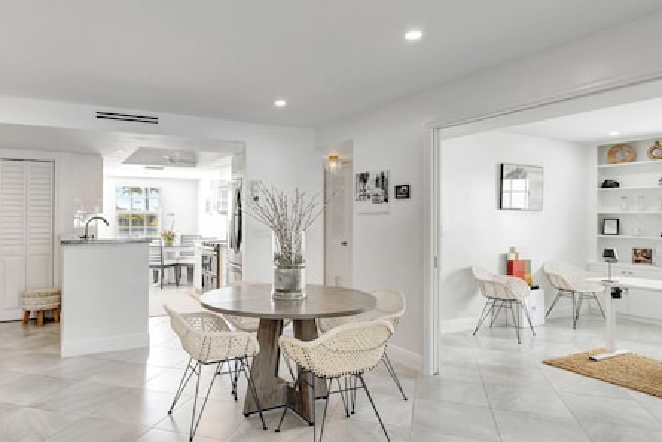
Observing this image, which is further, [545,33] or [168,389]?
[168,389]

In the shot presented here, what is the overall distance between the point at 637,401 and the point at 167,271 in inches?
312

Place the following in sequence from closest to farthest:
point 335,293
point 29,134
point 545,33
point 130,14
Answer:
1. point 130,14
2. point 545,33
3. point 335,293
4. point 29,134

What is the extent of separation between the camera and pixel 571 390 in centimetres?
384

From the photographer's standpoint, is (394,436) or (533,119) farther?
(533,119)

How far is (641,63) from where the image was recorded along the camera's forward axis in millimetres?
2648

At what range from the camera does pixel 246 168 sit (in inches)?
204

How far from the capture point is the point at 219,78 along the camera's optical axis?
3511 mm

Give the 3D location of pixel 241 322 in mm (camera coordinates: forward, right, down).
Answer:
(3709, -722, 805)

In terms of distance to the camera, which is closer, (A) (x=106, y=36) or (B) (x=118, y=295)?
(A) (x=106, y=36)

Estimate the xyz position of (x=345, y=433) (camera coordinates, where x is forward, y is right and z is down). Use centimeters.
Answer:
(291, 8, 128)

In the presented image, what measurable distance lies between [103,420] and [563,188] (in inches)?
246

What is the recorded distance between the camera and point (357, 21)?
2.56 m

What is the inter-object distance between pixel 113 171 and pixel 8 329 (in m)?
4.68

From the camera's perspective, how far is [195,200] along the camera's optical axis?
10.5 metres

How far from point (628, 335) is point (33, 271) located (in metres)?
7.08

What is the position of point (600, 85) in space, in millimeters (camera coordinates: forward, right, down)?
(2839, 1525, -780)

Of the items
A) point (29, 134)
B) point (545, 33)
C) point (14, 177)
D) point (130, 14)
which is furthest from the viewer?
point (14, 177)

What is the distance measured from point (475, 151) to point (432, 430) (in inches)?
146

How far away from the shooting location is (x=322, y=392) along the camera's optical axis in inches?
134

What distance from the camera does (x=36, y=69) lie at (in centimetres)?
311

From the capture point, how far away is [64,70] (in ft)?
10.4

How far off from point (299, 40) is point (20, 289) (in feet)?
16.1
